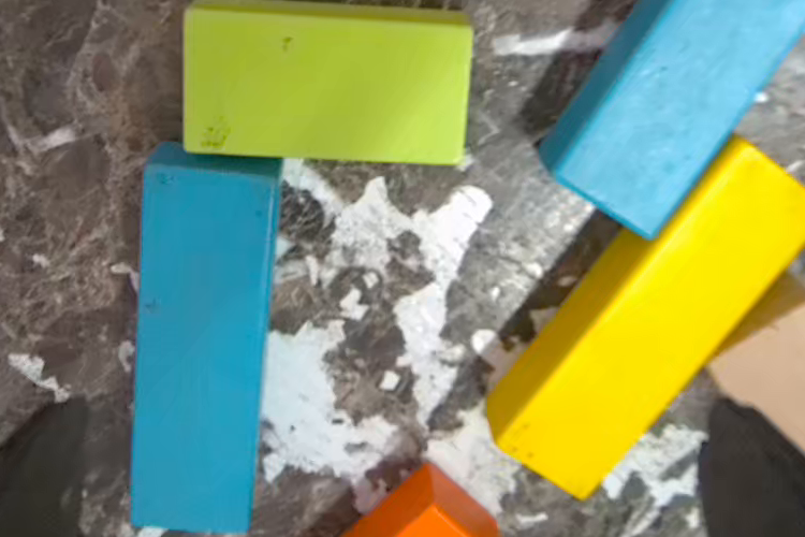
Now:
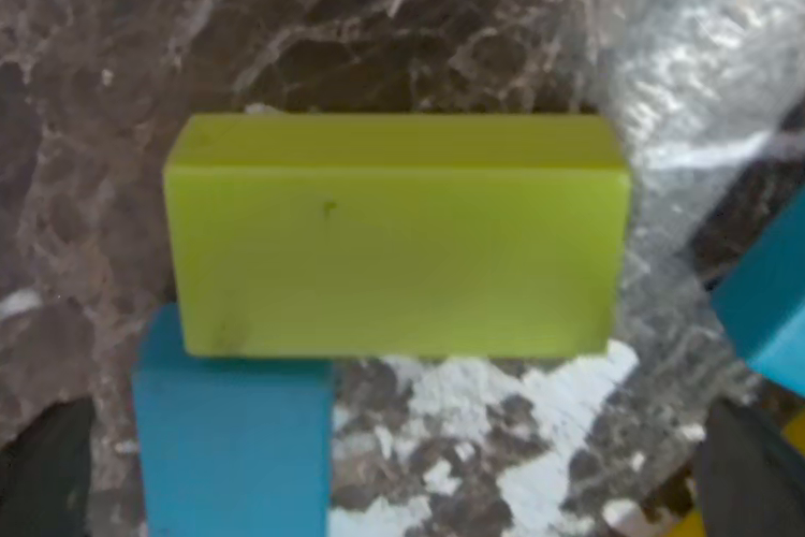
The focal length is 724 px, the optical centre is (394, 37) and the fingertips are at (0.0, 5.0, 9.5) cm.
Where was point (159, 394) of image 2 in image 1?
[163, 185]
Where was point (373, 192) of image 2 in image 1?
[316, 32]
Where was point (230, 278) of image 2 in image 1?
[219, 91]
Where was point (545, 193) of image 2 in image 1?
[425, 38]
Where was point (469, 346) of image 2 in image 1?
[375, 156]
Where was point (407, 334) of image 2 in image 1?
[334, 140]
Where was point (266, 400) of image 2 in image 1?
[235, 193]
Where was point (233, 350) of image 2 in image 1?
[216, 148]
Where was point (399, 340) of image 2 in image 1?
[329, 145]
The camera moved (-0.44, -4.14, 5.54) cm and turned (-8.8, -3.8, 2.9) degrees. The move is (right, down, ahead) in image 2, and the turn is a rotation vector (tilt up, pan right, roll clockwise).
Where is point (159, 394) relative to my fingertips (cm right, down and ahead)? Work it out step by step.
In image 1: (163, 185)
Lens distortion: small
Without the rotation = (163, 185) rotated by (8.8, 3.8, -2.9) degrees = (224, 80)
Parallax in y = 80 - 394 = -314 px
Pixels from centre = 80 - 37 = 43 px
Depth = (focal length * move down - pixels from centre * move ahead) / parallax = (724 * (-4.14) - 43 * 5.54) / (-314) = (-2997.36 - 238.22) / (-314) = -3235.58 / (-314) = 10.3 cm
Right of the camera ≈ -3.3 cm
Down from the camera ≈ 4.8 cm
Offset = (right, down, depth) - fingertips = (-3.3, 4.8, 10.3) - (0.0, 5.0, 9.5) = (-3.3, -0.2, 0.8) cm
Between the fingers? maybe
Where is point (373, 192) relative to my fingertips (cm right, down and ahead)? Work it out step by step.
In image 1: (316, 32)
Lens distortion: small
Without the rotation = (316, 32) rotated by (8.8, 3.8, -2.9) degrees = (361, -77)
Parallax in y = -77 - 192 = -269 px
Pixels from centre = -77 - 37 = -114 px
Depth = (focal length * move down - pixels from centre * move ahead) / parallax = (724 * (-4.14) - (-114) * 5.54) / (-269) = (-2997.36 - (-631.56)) / (-269) = -2365.8 / (-269) = 8.8 cm
Right of the camera = (x - centre x) * depth / focal length = (373 - 394) * 8.8 / 724 = -0.3 cm
Down from the camera = (y - centre y) * depth / focal length = (192 - 37) * 8.8 / 724 = 1.9 cm
Offset = (right, down, depth) - fingertips = (-0.3, 1.9, 8.8) - (0.0, 5.0, 9.5) = (-0.3, -3.1, -0.7) cm
Between the fingers? no
